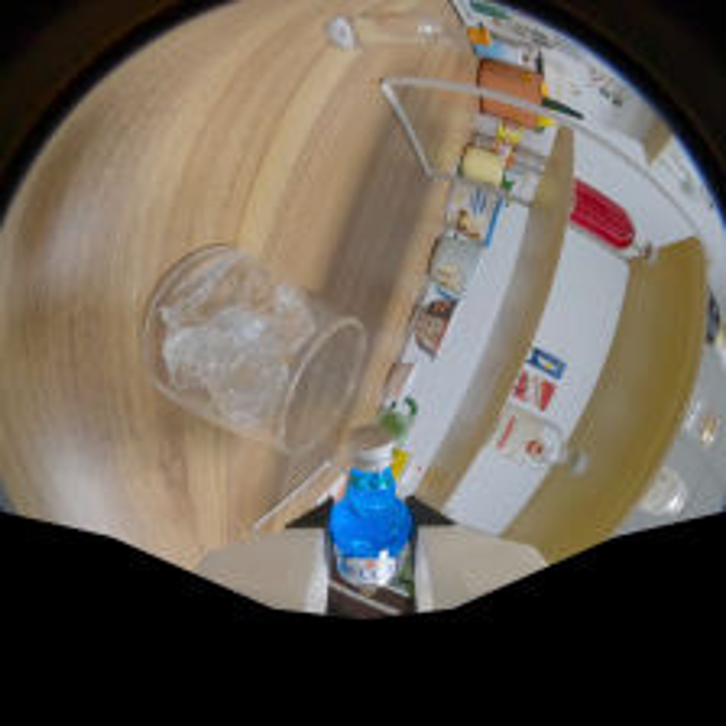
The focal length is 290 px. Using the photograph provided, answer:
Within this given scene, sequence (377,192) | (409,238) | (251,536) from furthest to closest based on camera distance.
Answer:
(409,238), (251,536), (377,192)

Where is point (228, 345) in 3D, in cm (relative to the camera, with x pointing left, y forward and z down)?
(4.8, 9.3, -0.7)

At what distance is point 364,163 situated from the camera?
0.19m

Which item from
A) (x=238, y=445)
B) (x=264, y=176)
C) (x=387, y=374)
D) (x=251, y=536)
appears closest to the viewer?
(x=264, y=176)

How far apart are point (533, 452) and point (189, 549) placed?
0.954 feet

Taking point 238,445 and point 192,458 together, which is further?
point 238,445

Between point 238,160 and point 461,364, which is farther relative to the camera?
point 461,364

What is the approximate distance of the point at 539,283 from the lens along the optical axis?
134mm

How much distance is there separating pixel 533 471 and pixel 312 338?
235.0 cm

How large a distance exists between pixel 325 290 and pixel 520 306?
0.15 meters

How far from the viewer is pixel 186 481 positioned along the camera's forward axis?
15.5 cm

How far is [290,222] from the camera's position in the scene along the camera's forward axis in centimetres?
15.6

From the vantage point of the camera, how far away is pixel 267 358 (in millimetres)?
93

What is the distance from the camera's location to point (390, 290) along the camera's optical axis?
0.39 meters

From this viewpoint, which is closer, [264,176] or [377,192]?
[264,176]

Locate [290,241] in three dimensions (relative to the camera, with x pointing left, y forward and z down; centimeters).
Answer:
(4.7, 16.6, -7.9)

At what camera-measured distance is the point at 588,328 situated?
151.6cm

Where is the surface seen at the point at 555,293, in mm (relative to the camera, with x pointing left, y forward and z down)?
(-1326, 1573, -494)

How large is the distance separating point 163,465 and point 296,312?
0.13 meters

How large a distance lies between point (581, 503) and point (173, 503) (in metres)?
0.37

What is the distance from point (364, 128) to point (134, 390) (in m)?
0.24

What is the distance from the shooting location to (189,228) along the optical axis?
9.7cm

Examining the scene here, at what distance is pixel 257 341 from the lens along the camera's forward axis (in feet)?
0.31
